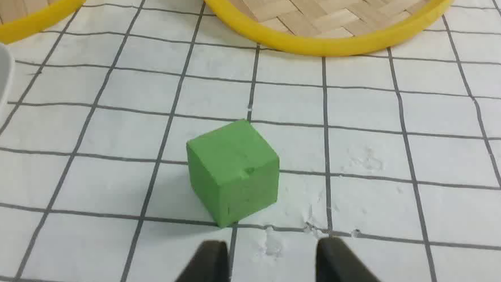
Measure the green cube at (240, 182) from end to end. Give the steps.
True size: about 4.6 cm
Edges: (215, 130), (254, 211)
Size in pixels = sqrt((254 - 215)^2 + (211 - 130)^2) = 90 px
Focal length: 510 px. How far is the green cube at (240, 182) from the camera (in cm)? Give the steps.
Distance from the camera = focal length * true size / size in pixels = 510 * 4.6 / 90 = 26.1 cm
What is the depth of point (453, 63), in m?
0.367
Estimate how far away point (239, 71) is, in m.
0.354
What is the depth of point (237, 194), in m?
0.245
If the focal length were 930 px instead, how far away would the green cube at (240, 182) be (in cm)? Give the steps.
Distance from the camera = focal length * true size / size in pixels = 930 * 4.6 / 90 = 47.5 cm
